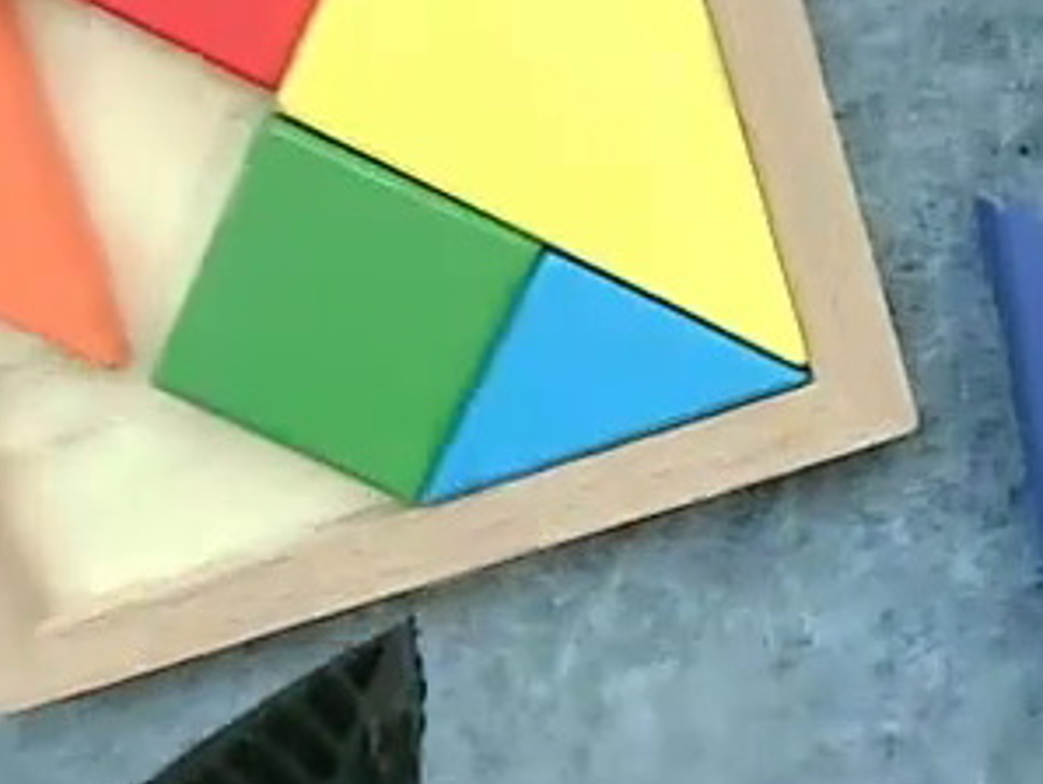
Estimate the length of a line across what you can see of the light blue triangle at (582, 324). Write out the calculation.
Physical span ≈ 2.3 cm
Opposite edges: (561, 256), (618, 440)
Span in pixels = sqrt((618 - 561)^2 + (440 - 256)^2) = 193 px
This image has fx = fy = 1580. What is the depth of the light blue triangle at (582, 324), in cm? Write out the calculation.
Distance from the camera = focal length * physical span / span in pixels = 1580 * 2.3 / 193 = 18.8 cm
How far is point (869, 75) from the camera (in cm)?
18.5
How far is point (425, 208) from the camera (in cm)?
18.1
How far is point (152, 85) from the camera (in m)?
0.184
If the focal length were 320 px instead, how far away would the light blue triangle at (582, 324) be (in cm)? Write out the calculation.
Distance from the camera = focal length * physical span / span in pixels = 320 * 2.3 / 193 = 3.8 cm
